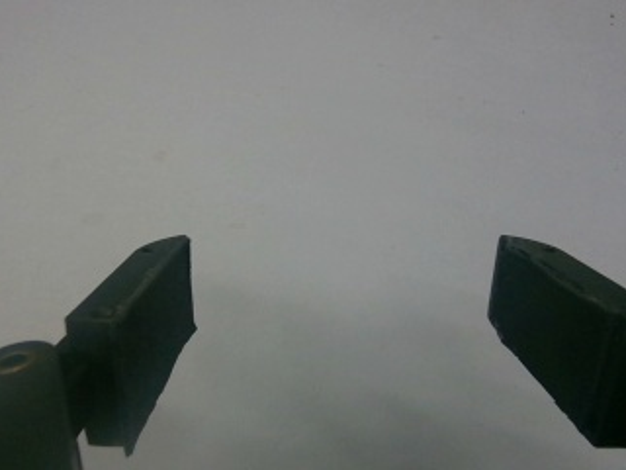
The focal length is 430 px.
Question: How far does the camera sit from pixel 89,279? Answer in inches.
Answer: 5.9 inches

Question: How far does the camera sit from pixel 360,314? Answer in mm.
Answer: 144 millimetres

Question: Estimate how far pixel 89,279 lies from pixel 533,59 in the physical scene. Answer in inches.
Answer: 10.7 inches

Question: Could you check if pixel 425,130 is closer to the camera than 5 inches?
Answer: no

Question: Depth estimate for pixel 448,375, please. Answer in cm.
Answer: 13.1 centimetres

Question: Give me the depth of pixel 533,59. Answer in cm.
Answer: 26.2 centimetres

